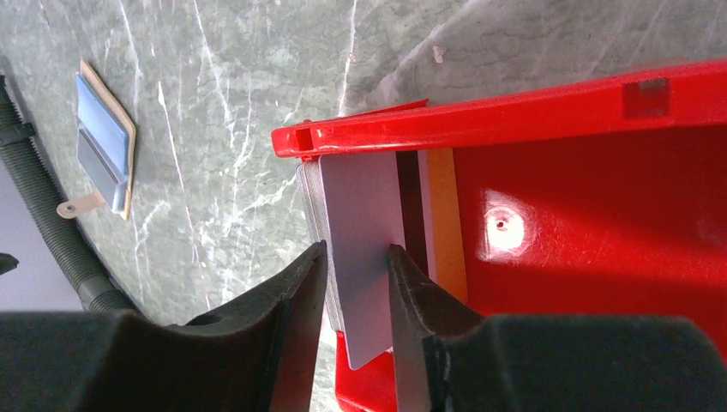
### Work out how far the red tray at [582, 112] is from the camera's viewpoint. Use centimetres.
7 cm.

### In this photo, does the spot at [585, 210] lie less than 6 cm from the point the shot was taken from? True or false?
False.

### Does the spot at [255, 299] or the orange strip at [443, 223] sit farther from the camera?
The orange strip at [443, 223].

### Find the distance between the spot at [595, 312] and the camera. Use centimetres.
16 cm.

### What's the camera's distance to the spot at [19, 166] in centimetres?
57 cm.

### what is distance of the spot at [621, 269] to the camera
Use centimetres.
15 cm.

